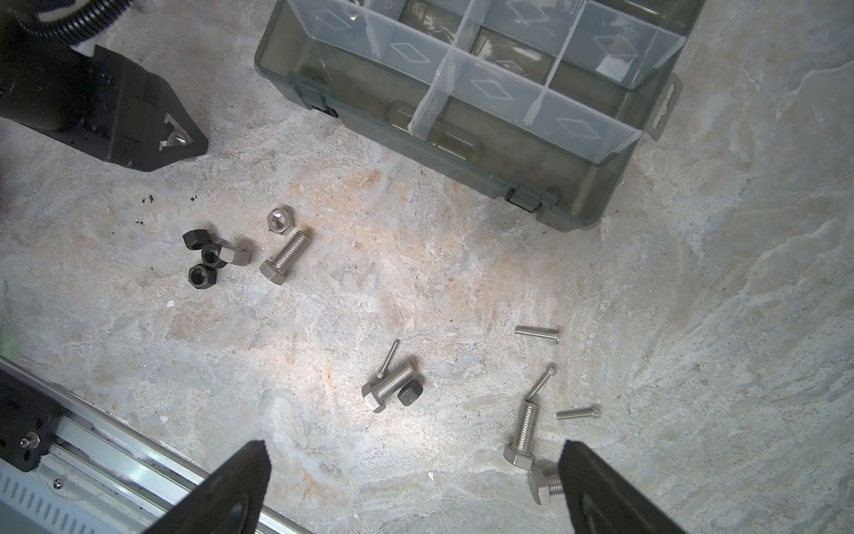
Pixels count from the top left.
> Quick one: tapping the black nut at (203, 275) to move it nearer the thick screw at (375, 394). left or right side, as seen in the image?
Left
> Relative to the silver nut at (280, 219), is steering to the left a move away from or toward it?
Toward
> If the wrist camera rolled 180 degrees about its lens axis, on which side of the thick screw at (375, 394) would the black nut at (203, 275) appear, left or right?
Right
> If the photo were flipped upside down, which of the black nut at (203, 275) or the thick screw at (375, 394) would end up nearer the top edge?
The thick screw
